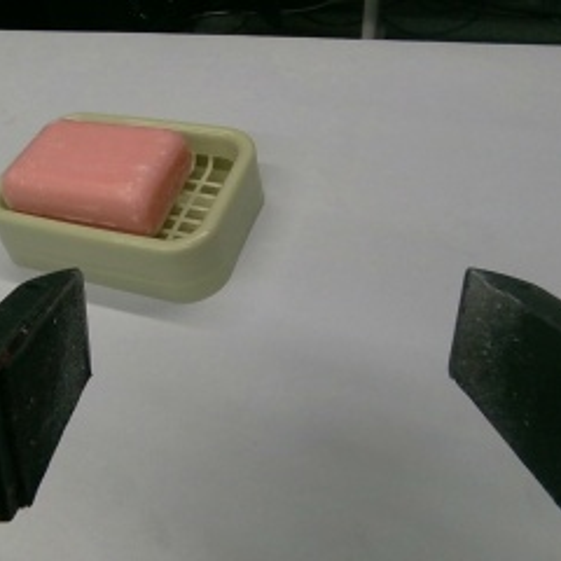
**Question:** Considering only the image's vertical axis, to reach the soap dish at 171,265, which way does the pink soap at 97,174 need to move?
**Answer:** down

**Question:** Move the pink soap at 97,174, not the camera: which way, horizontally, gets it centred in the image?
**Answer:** right

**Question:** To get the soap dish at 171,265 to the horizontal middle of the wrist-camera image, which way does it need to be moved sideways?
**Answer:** right

